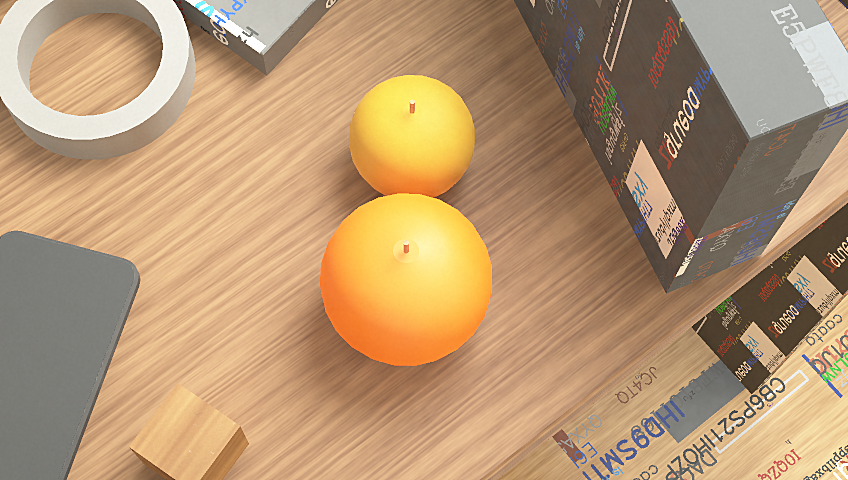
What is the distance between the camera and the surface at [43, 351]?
65.1 cm.
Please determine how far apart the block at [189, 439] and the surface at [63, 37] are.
25.1 cm.
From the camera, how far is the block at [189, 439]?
60.7 cm.
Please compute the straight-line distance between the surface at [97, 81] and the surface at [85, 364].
16.1 cm.
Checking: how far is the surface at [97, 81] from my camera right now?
71.6 cm.
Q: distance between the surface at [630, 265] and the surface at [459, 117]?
11.8 cm.
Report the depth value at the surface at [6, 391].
64.3 cm.
